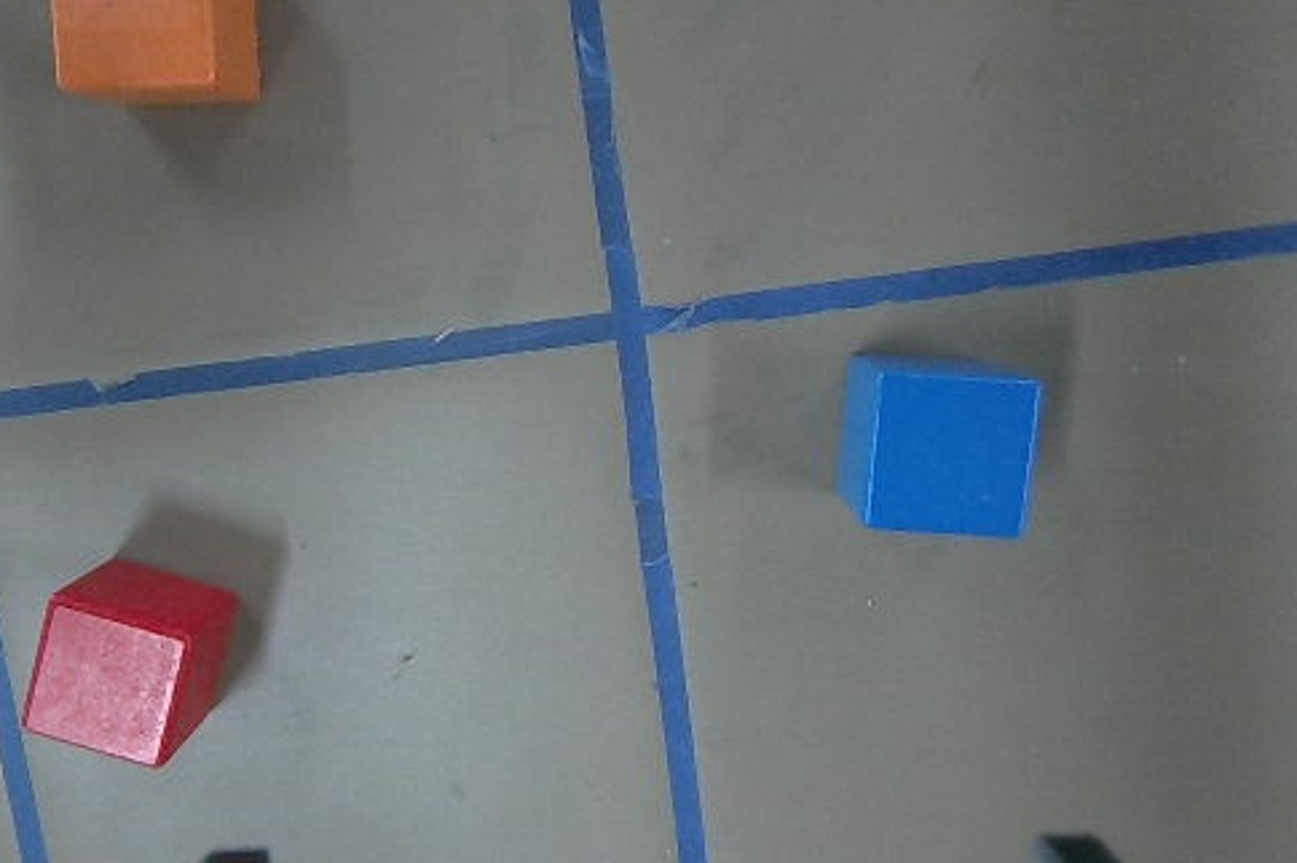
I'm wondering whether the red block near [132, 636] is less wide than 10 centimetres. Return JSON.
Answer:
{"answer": true}
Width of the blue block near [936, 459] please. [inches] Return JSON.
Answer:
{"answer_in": 2.2}
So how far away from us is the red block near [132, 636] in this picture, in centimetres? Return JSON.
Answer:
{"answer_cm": 40.1}
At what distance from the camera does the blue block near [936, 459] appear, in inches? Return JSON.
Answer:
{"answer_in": 14.6}
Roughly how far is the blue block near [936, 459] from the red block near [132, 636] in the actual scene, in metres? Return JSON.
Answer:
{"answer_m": 0.258}
